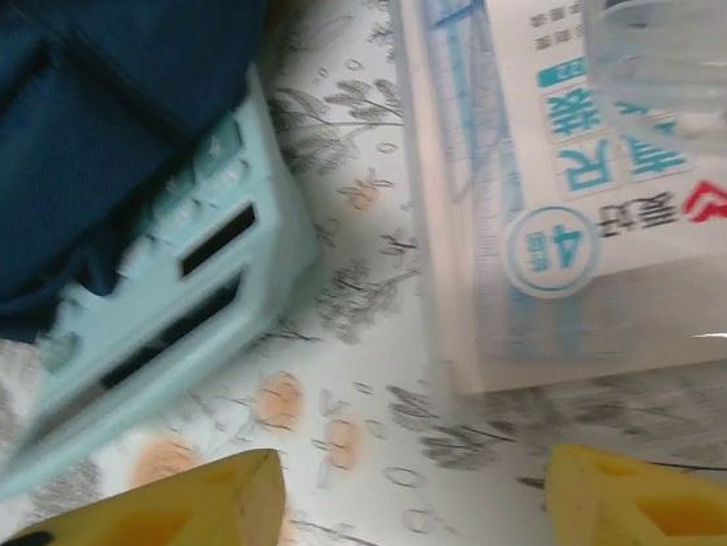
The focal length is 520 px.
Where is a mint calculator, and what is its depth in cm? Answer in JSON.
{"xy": [218, 254], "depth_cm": 14.8}
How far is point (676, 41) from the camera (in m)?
0.13
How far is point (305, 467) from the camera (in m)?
0.15
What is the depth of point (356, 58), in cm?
17.6
